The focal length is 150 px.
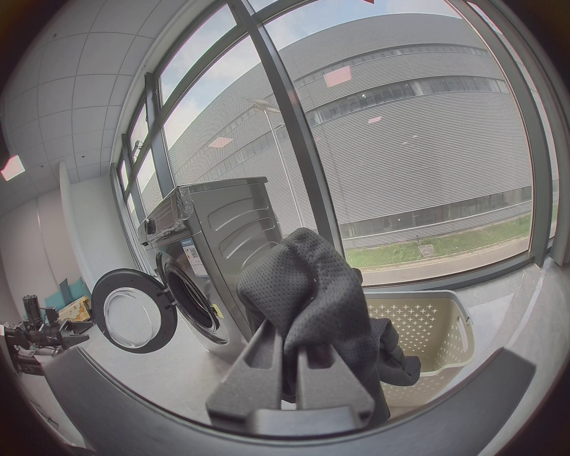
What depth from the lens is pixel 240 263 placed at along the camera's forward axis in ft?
1.483

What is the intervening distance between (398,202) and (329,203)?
352 millimetres

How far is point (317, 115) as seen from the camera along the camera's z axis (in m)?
0.676

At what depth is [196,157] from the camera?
3.890ft

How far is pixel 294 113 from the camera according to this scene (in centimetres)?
61.2

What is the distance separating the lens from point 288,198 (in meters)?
0.879

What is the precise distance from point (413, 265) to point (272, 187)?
94.9 cm

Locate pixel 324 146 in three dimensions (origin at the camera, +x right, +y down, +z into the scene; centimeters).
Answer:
(19.6, -41.2, 71.6)

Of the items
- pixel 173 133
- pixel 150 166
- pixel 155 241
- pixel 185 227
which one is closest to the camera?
pixel 185 227

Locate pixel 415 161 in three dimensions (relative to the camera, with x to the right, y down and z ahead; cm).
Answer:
(59.4, -30.2, 54.4)

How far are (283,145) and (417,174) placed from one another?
699 millimetres

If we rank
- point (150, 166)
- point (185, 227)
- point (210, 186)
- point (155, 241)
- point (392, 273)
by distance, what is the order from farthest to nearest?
point (150, 166) → point (392, 273) → point (155, 241) → point (210, 186) → point (185, 227)

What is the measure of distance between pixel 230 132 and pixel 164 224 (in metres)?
0.878

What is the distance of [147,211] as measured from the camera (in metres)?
2.082

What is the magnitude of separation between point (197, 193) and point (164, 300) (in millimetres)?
614

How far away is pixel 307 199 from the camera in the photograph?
0.819 meters

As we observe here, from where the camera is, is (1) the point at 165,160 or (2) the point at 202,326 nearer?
(2) the point at 202,326

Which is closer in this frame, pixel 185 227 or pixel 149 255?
pixel 185 227

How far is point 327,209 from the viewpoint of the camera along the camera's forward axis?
0.726m

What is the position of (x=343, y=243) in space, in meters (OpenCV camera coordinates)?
(0.335, 0.093, 0.872)

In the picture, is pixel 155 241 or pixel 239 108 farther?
pixel 239 108

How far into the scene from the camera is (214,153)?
42.05 inches

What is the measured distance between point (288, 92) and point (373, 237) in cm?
86.1
